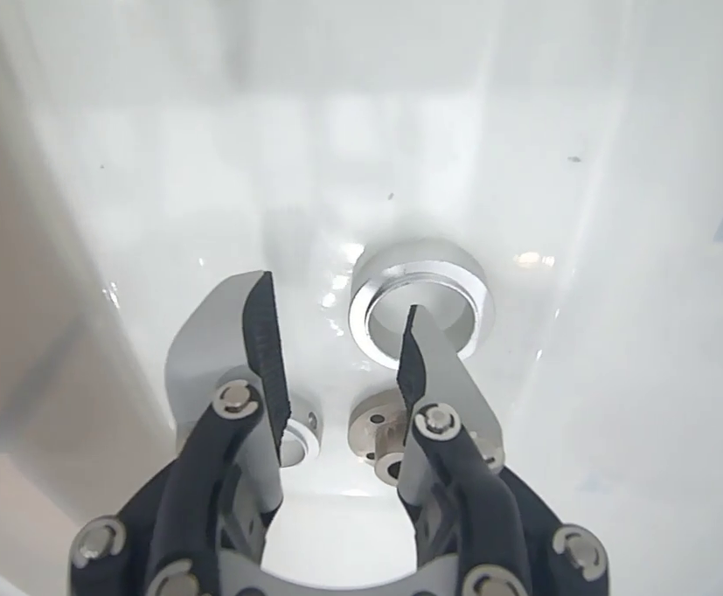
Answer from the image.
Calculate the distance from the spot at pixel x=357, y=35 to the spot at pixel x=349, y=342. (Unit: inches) Just about 4.2 inches.
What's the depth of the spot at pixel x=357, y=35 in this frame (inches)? 4.3 inches or so.
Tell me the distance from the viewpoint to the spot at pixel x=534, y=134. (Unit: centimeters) The spot at pixel x=534, y=134 sits about 12.4 centimeters away.
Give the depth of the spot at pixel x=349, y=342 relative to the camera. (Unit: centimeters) It's about 17.2 centimeters away.
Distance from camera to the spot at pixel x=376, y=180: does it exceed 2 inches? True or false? true
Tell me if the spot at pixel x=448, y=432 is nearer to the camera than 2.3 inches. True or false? false
